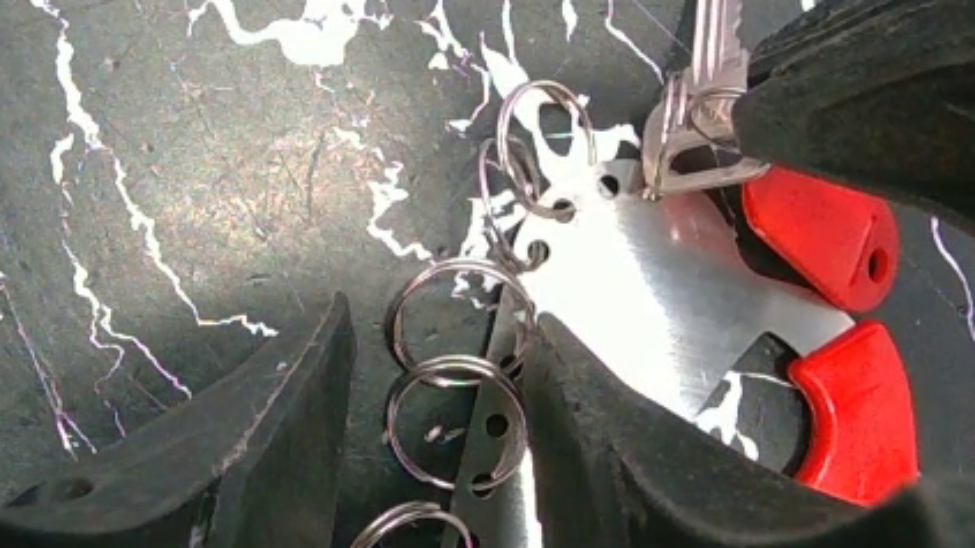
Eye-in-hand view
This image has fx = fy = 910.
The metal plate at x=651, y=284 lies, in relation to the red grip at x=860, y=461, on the left side of it in the image.
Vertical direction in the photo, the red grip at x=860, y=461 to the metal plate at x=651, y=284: up.
